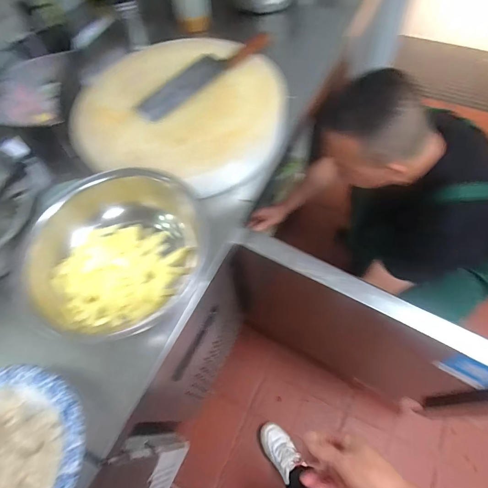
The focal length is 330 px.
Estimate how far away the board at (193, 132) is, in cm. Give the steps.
Edges: (70, 117), (286, 117)
Actual size ≈ 41.7 cm
Size in pixels = 286 - 70 = 216 px
Depth = focal length * actual size / size in pixels = 330 * 41.7 / 216 = 63.7 cm
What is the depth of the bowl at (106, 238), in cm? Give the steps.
Edges: (20, 256), (203, 255)
Actual size ≈ 28.6 cm
Size in pixels = sqrt((203 - 20)^2 + (256 - 255)^2) = 183 px
Depth = focal length * actual size / size in pixels = 330 * 28.6 / 183 = 51.6 cm
